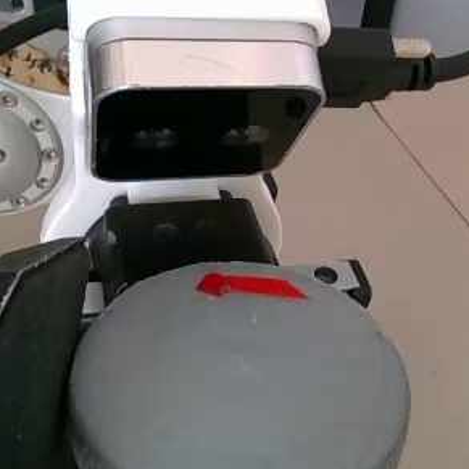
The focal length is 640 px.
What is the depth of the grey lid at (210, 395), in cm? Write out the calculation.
Actual size ≈ 4.5 cm
Edge pixels: (74, 363), (404, 441)
Apparent size = √((404 - 74)² + (441 - 363)²) = 339 px
Depth = focal length · actual size / apparent size = 640 · 4.5 / 339 = 8.5 cm
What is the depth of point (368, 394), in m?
0.084
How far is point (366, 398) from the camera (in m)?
0.083
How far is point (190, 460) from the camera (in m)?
0.074
